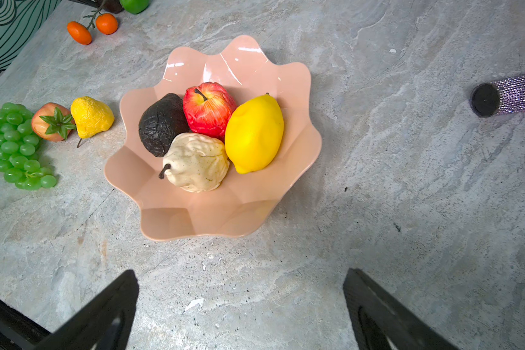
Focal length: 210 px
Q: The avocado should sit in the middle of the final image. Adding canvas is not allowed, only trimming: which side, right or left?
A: Right
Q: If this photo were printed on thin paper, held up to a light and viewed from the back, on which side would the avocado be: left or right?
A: Right
